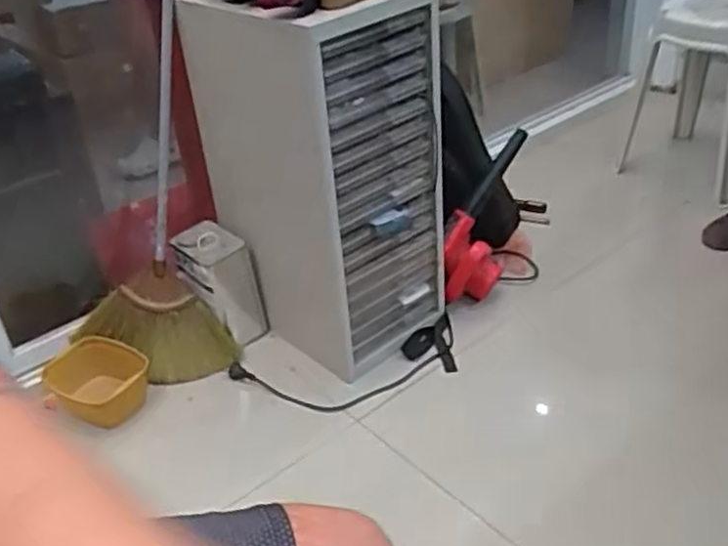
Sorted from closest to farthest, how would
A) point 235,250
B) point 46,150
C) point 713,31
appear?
point 46,150, point 235,250, point 713,31

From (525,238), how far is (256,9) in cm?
89.3

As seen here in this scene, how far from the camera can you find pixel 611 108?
2284 millimetres

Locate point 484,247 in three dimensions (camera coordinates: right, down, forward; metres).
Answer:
(0.254, -0.054, 1.605)

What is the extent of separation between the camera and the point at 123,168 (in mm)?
2381

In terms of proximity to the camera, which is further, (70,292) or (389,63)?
(70,292)

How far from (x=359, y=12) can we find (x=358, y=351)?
649mm

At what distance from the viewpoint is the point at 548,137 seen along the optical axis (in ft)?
7.341

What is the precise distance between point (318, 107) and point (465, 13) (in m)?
1.393

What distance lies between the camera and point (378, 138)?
49.60 inches

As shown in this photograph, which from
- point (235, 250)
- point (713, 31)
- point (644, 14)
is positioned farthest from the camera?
point (644, 14)

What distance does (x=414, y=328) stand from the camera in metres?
1.533

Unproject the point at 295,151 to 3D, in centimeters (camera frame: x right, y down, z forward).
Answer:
(-12.2, -21.4, 130.3)

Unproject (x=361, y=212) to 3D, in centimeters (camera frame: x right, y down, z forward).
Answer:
(-0.6, -10.7, 130.9)

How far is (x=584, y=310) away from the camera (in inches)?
66.01

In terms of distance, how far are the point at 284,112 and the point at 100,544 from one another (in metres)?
1.111

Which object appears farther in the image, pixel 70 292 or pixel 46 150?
pixel 70 292

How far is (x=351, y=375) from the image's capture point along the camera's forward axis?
4.887ft

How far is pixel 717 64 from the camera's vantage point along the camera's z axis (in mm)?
2159

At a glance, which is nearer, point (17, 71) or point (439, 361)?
point (17, 71)

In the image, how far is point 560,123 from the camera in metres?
2.289

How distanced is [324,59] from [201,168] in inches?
20.48

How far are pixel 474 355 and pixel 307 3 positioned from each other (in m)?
0.783
